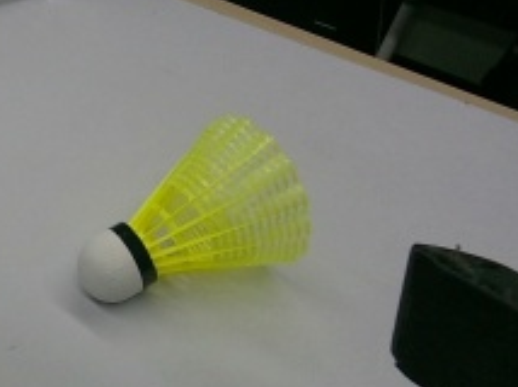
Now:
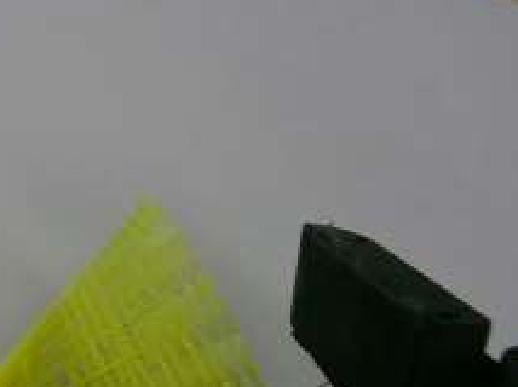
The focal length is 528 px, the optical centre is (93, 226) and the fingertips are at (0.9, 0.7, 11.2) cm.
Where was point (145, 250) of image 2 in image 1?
[235, 141]
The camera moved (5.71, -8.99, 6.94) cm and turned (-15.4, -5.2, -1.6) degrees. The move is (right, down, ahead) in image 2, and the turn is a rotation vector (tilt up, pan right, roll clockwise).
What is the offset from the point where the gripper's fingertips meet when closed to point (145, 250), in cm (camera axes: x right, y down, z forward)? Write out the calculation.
Match in image 1: (235, 141)
Lens distortion: small
Corrected for the turn = (235, 141) rotated by (15.4, 5.2, 1.6) degrees = (308, -15)
Shift in y = -15 - 250 = -265 px
Pixels from centre = -15 - 226 = -241 px
Depth = (focal length * move down - pixels from centre * move ahead) / shift = (528 * (-8.99) - (-241) * 6.94) / (-265) = (-4746.72 - (-1672.54)) / (-265) = -3074.18 / (-265) = 11.6 cm
Right of the camera = (x - centre x) * depth / focal length = (145 - 93) * 11.6 / 528 = 1.1 cm
Down from the camera = (y - centre y) * depth / focal length = (250 - 226) * 11.6 / 528 = 0.5 cm
Offset = (right, down, depth) - fingertips = (1.1, 0.5, 11.6) - (0.9, 0.7, 11.2) = (0.2, -0.2, 0.4) cm
Would closing now pinch that exact spot? yes
